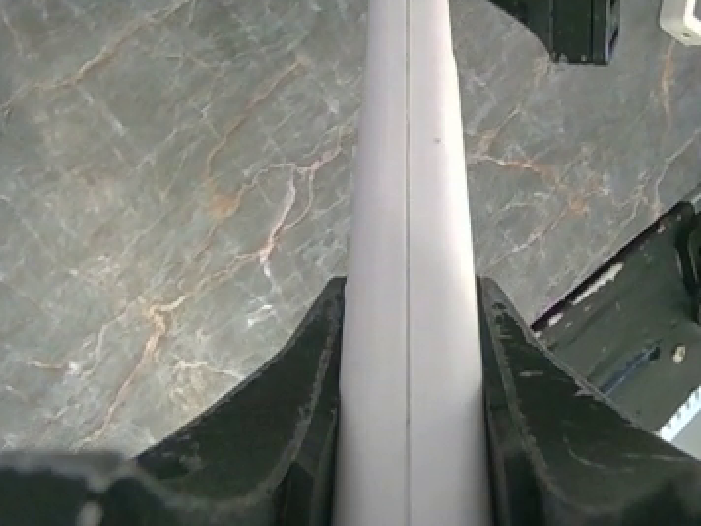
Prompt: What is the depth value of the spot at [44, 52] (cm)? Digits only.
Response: 29.0

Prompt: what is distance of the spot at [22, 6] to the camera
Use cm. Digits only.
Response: 28.4

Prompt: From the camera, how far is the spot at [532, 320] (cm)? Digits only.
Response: 44.3

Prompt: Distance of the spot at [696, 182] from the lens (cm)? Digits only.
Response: 52.0

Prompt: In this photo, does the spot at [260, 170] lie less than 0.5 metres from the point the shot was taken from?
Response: Yes.

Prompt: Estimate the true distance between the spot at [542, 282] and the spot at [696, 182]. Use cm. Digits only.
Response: 15.2

